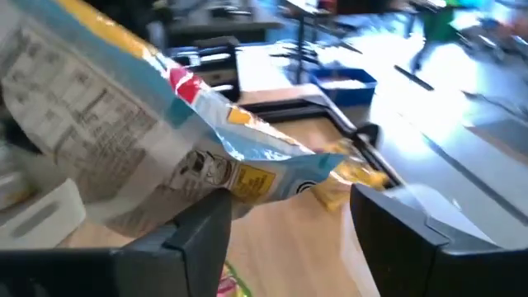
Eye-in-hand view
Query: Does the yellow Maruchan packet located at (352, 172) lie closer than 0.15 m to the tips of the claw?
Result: nope
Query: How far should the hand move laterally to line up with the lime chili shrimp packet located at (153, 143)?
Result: left 0.052 m
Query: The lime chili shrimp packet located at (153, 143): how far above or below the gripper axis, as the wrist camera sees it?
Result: up 0.024 m
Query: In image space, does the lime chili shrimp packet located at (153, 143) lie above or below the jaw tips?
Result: above
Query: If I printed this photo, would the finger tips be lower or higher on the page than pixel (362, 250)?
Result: higher
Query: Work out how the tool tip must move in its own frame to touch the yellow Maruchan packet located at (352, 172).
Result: right 0.127 m, down 0.134 m, forward 0.304 m
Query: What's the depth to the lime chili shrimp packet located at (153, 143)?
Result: about 0.096 m
